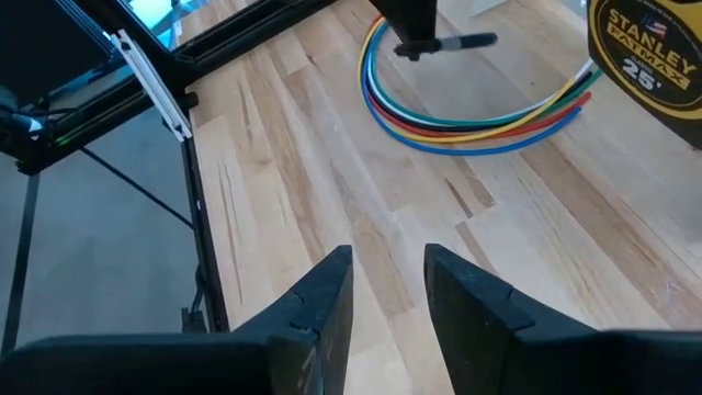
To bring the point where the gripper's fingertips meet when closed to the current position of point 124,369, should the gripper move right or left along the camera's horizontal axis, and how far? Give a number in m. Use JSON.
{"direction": "left", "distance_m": 0.034}

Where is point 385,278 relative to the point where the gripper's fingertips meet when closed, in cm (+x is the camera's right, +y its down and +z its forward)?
(1.4, 5.1, 20.0)

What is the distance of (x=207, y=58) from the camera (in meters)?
0.516

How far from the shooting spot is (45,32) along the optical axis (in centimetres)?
186.8

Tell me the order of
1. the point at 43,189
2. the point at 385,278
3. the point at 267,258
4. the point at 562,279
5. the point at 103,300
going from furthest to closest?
the point at 43,189
the point at 103,300
the point at 267,258
the point at 385,278
the point at 562,279

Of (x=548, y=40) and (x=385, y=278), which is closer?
(x=385, y=278)

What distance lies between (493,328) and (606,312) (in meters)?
0.250

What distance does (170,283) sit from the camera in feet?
4.260

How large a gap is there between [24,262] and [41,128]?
60.77 inches

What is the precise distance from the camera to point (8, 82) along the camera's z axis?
1.978 meters

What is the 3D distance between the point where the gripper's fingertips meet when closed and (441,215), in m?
0.221

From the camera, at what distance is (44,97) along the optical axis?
210.3 centimetres

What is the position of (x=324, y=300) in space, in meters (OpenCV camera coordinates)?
(-0.007, 0.020, 0.069)

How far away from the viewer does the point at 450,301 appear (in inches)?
3.25

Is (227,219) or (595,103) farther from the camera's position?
(227,219)

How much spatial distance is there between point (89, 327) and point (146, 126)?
37.85 inches

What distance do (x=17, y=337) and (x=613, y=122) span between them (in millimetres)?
2019

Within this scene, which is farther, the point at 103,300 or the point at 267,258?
the point at 103,300

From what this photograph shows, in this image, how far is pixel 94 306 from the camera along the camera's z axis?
135.3 centimetres

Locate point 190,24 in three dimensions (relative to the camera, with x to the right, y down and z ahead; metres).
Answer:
(-0.285, -0.296, 0.597)

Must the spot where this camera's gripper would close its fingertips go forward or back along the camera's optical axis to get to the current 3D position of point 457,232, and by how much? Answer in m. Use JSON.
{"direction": "forward", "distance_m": 0.200}

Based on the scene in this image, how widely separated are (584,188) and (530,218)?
2.03 inches

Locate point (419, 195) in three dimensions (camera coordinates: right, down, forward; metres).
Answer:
(0.059, -0.002, 0.335)

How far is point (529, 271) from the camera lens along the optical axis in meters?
0.278

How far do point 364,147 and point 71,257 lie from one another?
5.621 ft

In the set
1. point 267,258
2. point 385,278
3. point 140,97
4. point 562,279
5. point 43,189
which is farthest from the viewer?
point 43,189

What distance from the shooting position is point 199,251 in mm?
382
